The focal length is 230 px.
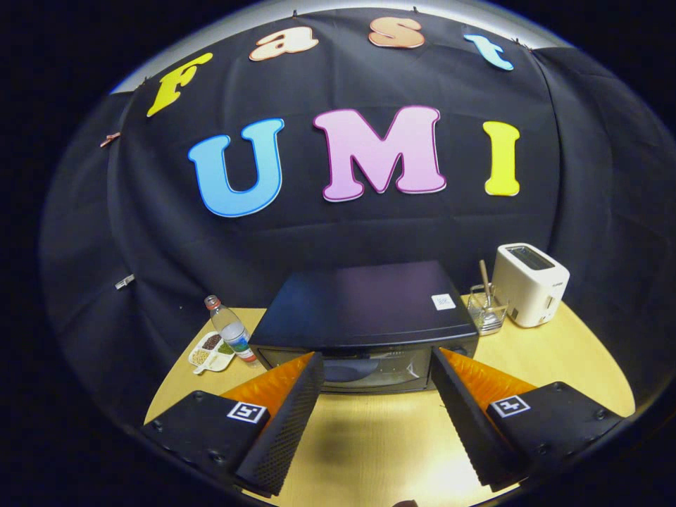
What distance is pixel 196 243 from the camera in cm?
74.0

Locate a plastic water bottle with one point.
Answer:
(230, 328)

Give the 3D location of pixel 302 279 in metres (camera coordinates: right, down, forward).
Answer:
(-0.077, 0.062, 0.477)

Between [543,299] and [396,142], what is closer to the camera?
[543,299]

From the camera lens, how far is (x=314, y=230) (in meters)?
0.697

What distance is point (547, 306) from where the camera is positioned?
0.327 m

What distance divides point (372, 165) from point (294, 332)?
0.539m

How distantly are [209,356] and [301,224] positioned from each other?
51.5 cm

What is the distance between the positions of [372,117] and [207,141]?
0.555m

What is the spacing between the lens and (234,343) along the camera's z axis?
0.382 m

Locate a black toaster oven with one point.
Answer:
(371, 309)

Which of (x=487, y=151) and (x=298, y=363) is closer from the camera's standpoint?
(x=298, y=363)

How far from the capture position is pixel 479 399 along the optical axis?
65 mm

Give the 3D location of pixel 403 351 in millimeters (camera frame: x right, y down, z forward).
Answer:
(77, 142, 253)

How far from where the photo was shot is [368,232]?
68.7 centimetres

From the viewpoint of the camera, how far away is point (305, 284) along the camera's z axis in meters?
0.449

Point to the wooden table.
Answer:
(371, 436)

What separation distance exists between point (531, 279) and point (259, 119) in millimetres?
889

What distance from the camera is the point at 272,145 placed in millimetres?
597

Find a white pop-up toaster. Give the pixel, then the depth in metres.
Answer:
(530, 283), 0.341 metres

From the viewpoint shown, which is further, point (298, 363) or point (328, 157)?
point (328, 157)
